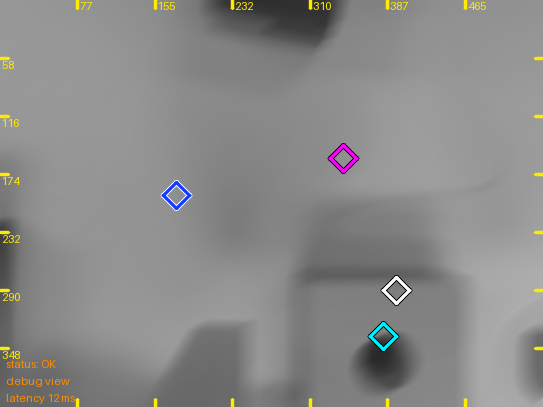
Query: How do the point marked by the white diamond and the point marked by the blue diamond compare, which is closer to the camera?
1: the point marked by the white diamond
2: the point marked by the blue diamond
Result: 1: the point marked by the white diamond
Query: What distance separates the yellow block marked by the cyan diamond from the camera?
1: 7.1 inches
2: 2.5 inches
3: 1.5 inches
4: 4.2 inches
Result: 1: 7.1 inches
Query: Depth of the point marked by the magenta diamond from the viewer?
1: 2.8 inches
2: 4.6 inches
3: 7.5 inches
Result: 3: 7.5 inches
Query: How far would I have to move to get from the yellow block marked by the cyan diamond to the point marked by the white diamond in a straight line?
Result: 1.0 inches
